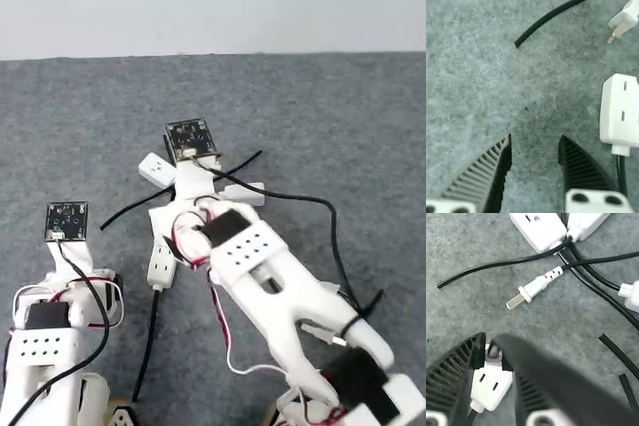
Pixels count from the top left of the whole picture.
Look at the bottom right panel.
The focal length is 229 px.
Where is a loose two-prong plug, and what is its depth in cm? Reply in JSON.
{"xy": [532, 289], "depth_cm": 19.4}
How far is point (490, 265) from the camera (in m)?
0.23
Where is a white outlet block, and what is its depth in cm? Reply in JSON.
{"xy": [489, 383], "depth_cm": 19.6}
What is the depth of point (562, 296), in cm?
20.6
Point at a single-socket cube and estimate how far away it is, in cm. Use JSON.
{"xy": [537, 218], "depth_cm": 20.5}
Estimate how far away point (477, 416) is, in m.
0.21
